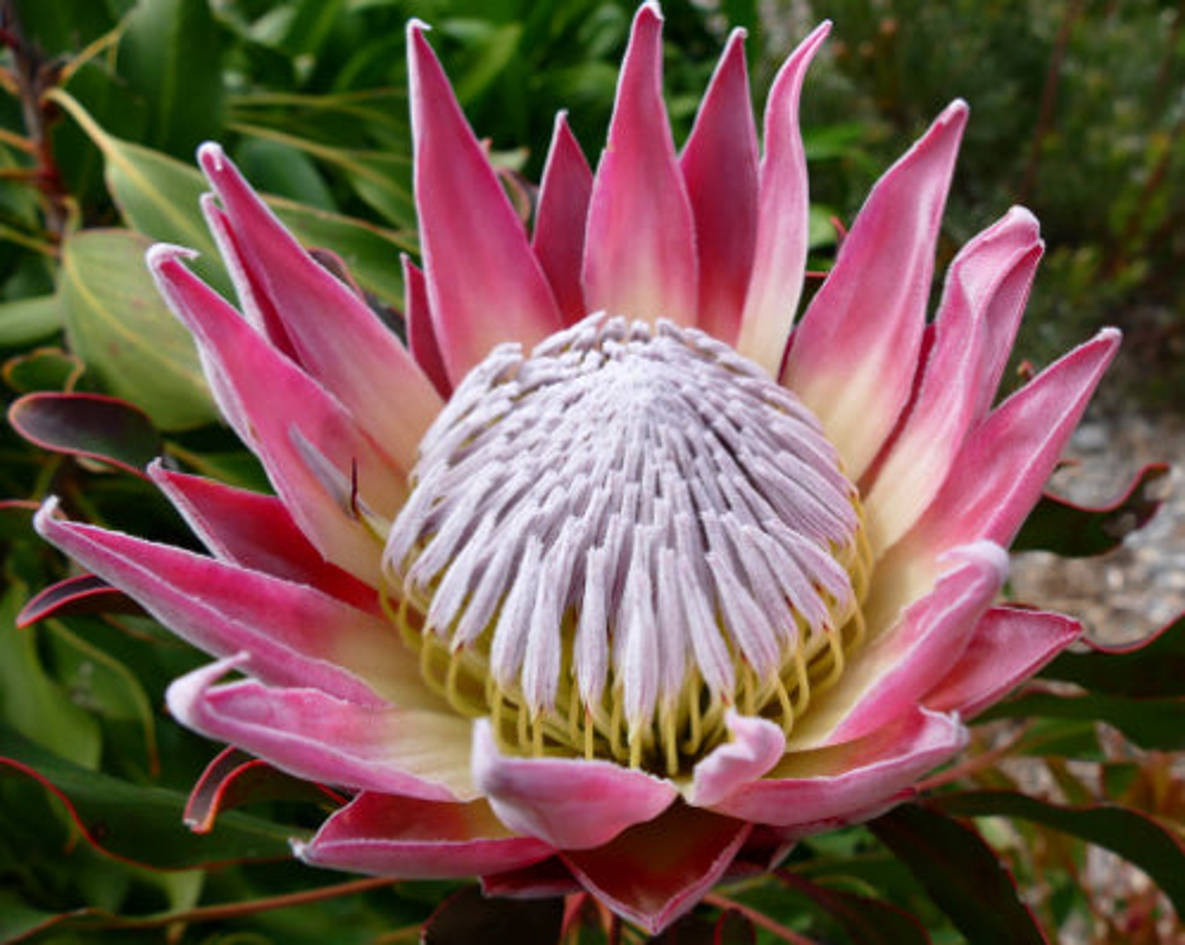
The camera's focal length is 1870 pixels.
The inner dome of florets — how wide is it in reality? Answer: 7.6 centimetres
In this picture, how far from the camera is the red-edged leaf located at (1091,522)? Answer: 33.4 centimetres
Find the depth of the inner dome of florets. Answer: 29.4 centimetres
